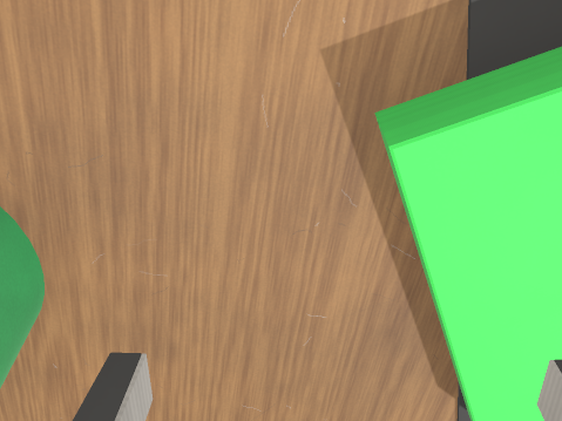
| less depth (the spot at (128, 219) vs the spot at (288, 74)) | the spot at (288, 74) |
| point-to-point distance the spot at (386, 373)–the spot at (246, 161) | 0.114 meters |
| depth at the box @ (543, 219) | 0.147 meters |
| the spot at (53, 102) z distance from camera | 0.154 meters |
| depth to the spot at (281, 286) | 0.193 meters |
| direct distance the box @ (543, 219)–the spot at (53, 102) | 0.143 meters |
